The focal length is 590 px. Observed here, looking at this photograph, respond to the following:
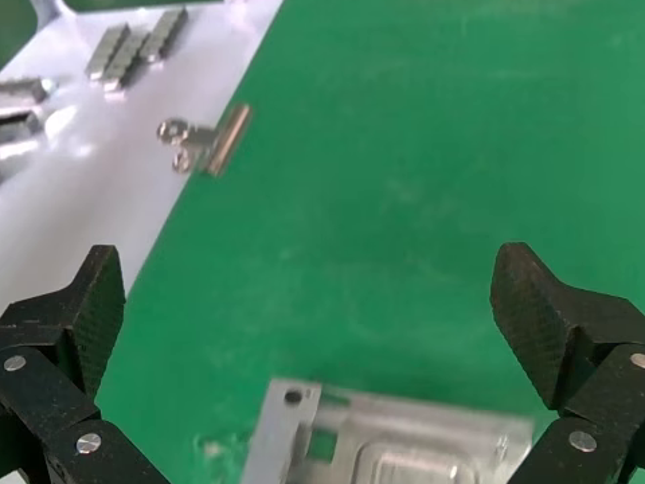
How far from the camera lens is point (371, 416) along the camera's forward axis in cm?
26.8

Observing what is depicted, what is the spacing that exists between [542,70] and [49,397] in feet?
1.38

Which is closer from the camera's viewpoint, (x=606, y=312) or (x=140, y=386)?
(x=606, y=312)

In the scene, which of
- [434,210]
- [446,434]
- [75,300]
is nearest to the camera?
[75,300]

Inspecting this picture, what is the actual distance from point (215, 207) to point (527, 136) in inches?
8.14

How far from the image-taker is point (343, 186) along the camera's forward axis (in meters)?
0.38

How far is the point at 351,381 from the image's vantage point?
289mm

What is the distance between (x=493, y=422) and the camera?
0.25 metres

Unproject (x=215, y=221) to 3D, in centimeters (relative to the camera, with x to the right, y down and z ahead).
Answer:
(-7.0, -1.4, 37.6)

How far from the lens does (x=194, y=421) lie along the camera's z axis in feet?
0.94

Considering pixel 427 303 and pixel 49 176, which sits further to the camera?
pixel 49 176

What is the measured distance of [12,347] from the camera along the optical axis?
10.8 centimetres

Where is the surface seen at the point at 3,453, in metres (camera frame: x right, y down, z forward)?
(-0.057, 0.038, 0.099)

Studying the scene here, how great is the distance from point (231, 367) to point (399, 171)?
16.6 cm

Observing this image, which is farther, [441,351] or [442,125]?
[442,125]

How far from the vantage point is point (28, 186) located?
0.65 metres

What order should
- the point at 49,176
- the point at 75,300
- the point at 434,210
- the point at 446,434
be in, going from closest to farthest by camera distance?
the point at 75,300, the point at 446,434, the point at 434,210, the point at 49,176

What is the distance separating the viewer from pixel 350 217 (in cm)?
36.1

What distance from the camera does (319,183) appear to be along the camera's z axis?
1.260ft

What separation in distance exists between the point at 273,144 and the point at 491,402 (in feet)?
0.76

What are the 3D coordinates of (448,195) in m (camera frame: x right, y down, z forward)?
(0.075, -0.028, 0.361)

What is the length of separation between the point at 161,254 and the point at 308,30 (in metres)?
0.26

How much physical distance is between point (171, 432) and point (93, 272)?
175 millimetres
